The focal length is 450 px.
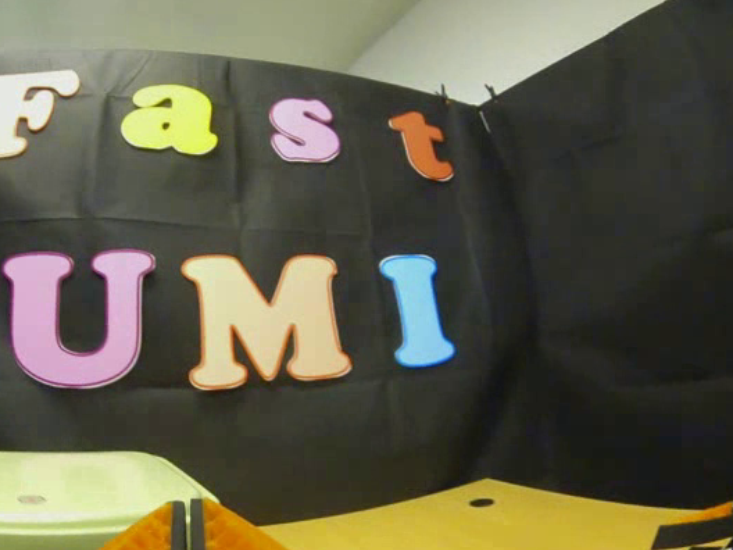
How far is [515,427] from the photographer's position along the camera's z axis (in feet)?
3.20

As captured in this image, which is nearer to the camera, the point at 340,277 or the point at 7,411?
the point at 7,411

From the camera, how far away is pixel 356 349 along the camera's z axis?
898 mm

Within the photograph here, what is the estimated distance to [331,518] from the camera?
2.440ft

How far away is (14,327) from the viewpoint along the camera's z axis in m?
0.57

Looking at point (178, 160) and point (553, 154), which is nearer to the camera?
point (178, 160)

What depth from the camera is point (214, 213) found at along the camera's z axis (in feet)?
2.79

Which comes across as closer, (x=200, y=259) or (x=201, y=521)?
(x=201, y=521)

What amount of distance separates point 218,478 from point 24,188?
757 mm

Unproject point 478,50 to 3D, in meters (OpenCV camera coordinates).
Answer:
(0.446, -0.800, 1.243)

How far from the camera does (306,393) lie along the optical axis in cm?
81.4

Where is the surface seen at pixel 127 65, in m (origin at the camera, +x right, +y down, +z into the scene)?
(-0.554, -0.637, 0.893)

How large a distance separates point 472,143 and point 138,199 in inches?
34.88

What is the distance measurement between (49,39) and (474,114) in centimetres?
171.1

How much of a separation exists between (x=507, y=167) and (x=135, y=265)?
94.1cm

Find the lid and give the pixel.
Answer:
[34,485]

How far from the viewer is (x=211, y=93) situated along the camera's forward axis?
0.97 metres

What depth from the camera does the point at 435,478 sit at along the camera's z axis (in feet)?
2.94
